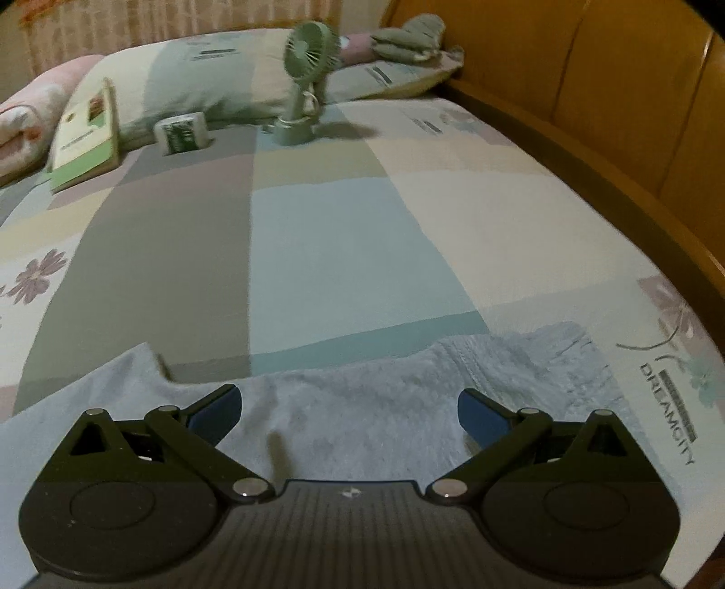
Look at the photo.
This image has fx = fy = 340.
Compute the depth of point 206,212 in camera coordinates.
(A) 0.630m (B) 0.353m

B

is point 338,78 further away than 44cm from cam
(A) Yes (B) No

A

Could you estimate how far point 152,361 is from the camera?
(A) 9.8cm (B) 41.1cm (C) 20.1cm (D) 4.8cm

C

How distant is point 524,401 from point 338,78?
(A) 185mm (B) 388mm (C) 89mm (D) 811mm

D

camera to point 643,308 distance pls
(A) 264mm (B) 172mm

A

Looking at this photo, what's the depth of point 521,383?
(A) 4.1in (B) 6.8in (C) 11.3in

B

